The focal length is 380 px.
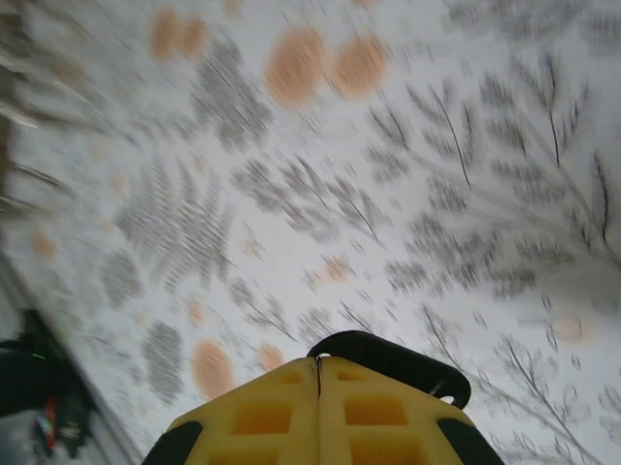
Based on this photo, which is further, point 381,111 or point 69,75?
point 69,75

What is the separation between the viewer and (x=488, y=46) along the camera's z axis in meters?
0.14

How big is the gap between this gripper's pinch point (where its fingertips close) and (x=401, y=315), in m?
0.08

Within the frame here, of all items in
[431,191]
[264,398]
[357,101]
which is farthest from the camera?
[357,101]

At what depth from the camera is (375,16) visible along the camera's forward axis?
0.17 metres

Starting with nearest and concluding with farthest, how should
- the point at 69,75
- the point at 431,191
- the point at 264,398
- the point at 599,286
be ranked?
the point at 264,398 < the point at 599,286 < the point at 431,191 < the point at 69,75

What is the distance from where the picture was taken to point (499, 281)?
0.462 ft

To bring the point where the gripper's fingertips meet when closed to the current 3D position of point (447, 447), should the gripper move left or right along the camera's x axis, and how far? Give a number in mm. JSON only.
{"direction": "right", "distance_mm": 19}

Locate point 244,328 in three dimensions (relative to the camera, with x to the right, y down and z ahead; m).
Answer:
(-0.042, 0.058, 0.228)

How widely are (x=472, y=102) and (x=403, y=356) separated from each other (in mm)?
106

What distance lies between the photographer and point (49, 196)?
0.44 meters

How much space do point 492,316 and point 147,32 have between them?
322 millimetres

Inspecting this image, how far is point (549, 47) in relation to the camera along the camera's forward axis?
0.430 ft

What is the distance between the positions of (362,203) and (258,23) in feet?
0.43

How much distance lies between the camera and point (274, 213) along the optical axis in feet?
0.70

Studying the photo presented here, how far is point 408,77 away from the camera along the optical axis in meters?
0.16

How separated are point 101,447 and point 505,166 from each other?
41.0 centimetres

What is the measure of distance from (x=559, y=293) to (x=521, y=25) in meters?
0.10

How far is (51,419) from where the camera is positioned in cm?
40.4

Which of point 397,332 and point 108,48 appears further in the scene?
point 108,48

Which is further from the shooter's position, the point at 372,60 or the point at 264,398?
the point at 372,60

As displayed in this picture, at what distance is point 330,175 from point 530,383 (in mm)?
121

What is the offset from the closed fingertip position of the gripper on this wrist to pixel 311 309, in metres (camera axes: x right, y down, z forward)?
(-0.002, 0.004, 0.103)

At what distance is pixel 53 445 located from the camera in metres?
0.41

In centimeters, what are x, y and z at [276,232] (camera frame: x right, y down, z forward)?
(-2.1, 0.0, 21.2)

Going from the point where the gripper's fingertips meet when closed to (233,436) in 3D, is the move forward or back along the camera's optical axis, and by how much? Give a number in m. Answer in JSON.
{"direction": "back", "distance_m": 0.033}

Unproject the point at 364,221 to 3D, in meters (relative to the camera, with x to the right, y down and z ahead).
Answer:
(0.024, -0.005, 0.177)
